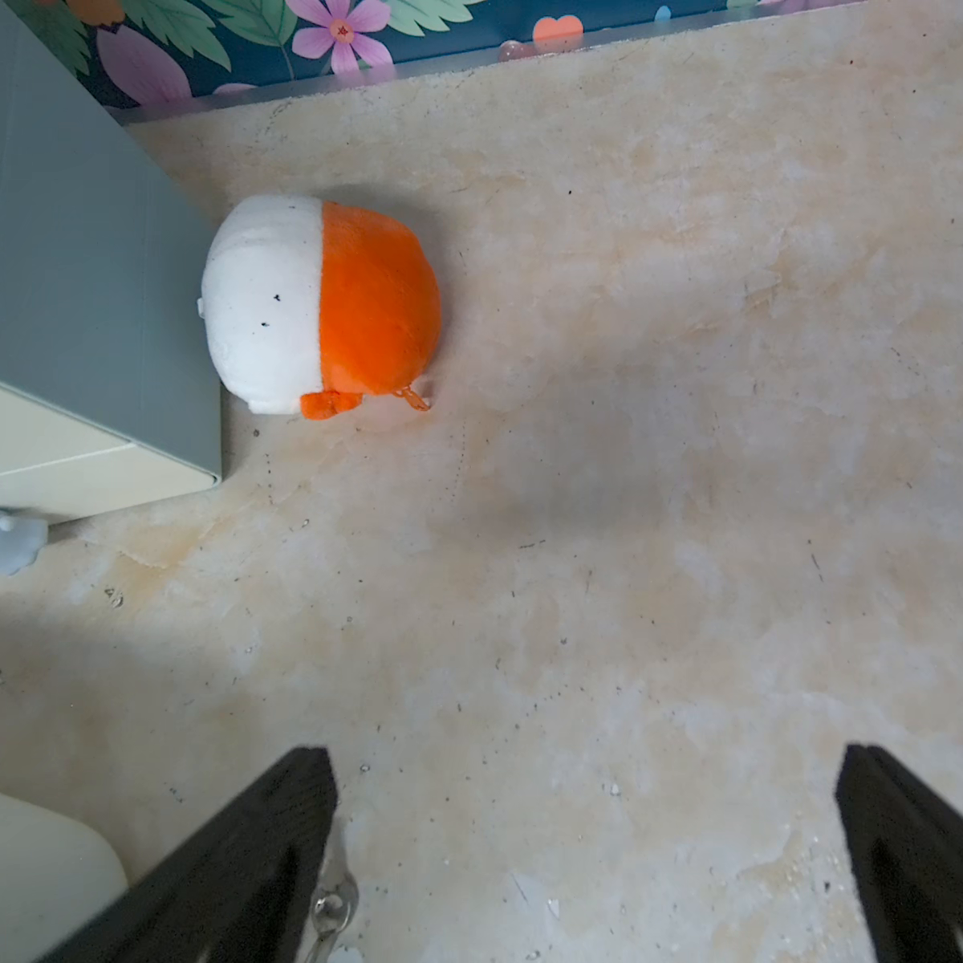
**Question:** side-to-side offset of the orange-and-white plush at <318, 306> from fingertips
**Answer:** 3.8 in left

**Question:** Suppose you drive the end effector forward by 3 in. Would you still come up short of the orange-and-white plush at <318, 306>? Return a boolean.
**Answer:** true

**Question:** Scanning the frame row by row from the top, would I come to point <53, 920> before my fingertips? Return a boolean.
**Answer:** false

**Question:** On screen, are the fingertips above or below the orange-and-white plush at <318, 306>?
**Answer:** below

